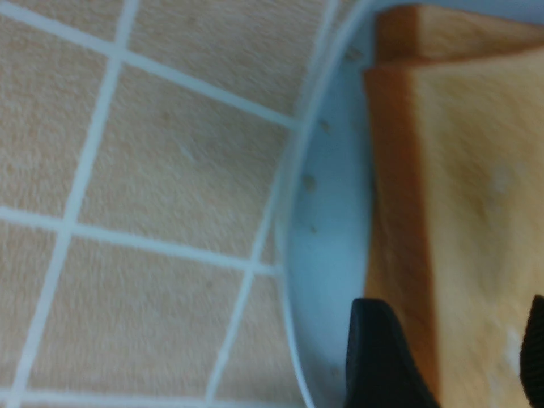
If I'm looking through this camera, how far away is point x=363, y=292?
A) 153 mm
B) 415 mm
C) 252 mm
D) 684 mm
A) 153 mm
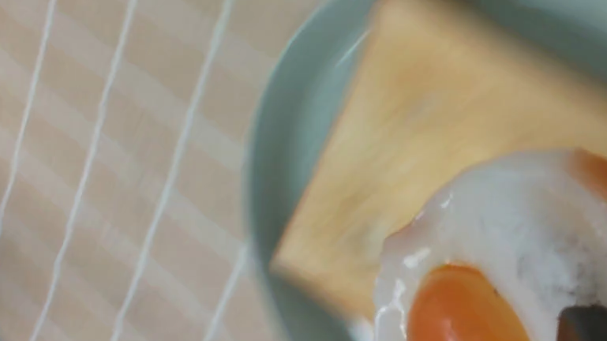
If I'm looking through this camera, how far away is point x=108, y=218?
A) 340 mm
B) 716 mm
A) 340 mm
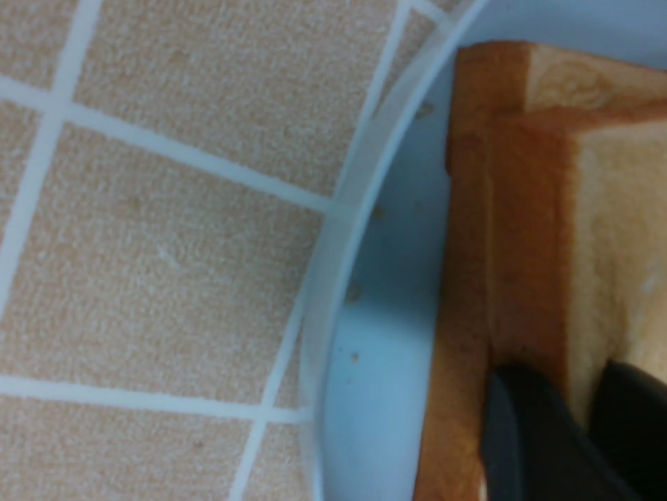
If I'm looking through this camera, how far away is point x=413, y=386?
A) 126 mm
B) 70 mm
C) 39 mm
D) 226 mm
A) 126 mm
